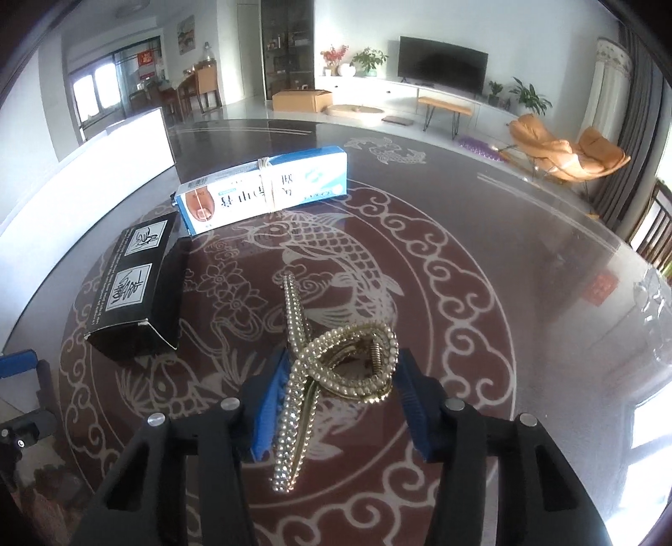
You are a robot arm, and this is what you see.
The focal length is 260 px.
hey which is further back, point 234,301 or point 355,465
point 234,301
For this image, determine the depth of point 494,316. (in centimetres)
14.6
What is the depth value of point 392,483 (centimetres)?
9.0
